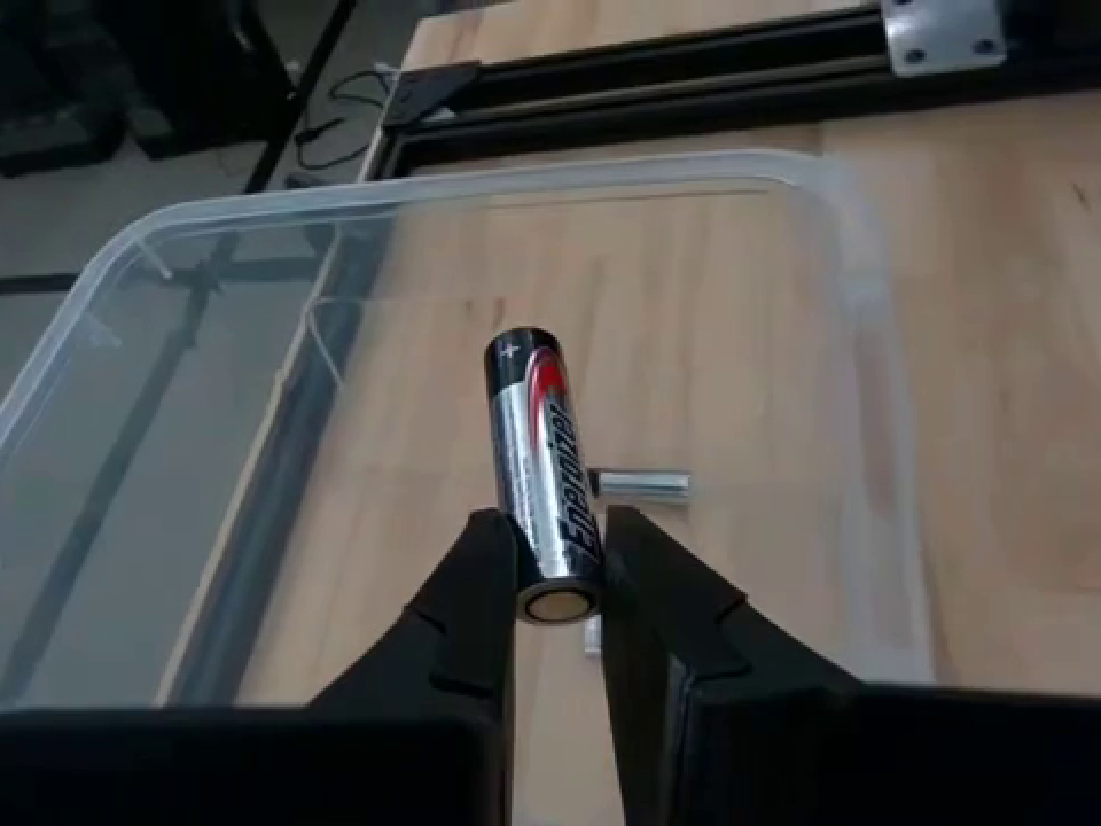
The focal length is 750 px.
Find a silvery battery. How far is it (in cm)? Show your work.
Pixel: (544, 503)
Endpoints: (498, 483), (586, 467)
Apparent size = sqrt((586 - 498)^2 + (483 - 467)^2) = 89 px
Actual size ≈ 1.3 cm
Depth = focal length * actual size / apparent size = 750 * 1.3 / 89 = 11.0 cm
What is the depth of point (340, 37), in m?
2.249
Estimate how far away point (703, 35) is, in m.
0.437
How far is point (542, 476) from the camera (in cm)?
10.3
